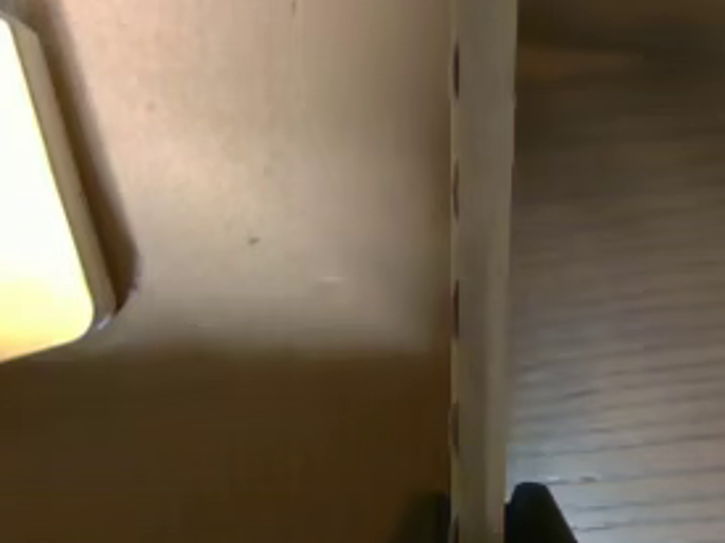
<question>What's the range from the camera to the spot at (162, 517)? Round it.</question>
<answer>7 in</answer>
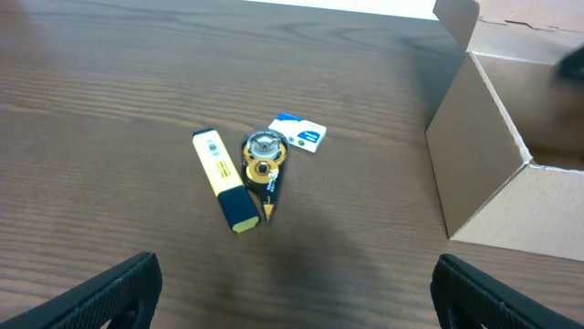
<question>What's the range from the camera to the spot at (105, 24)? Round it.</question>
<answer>18 in</answer>
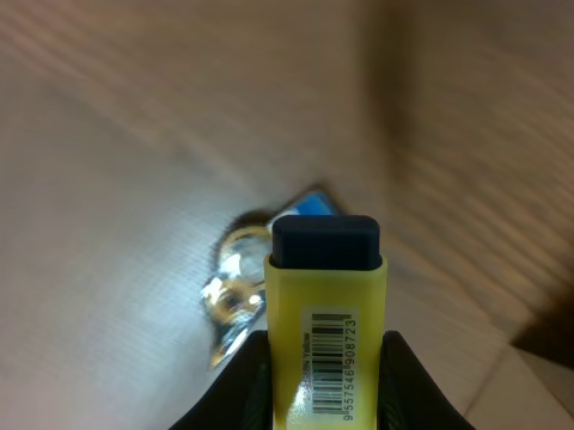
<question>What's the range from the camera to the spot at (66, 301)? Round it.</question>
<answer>10 in</answer>
